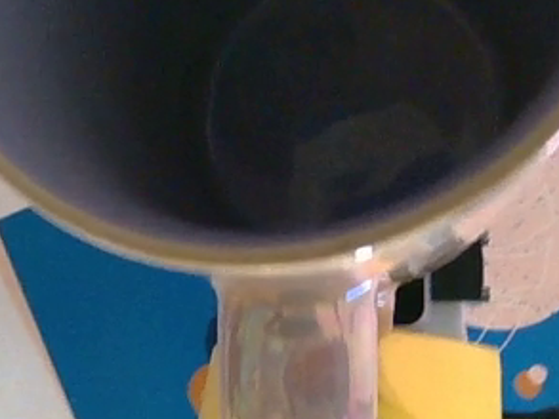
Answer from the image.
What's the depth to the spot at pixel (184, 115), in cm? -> 15.1 centimetres
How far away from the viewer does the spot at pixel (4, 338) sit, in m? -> 0.677 metres
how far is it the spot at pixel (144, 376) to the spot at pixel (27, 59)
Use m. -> 0.606 metres
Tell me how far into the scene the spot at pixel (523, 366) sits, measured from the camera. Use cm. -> 68.3 centimetres
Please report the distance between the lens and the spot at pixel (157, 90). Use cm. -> 14.1 centimetres
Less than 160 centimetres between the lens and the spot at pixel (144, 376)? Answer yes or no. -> yes
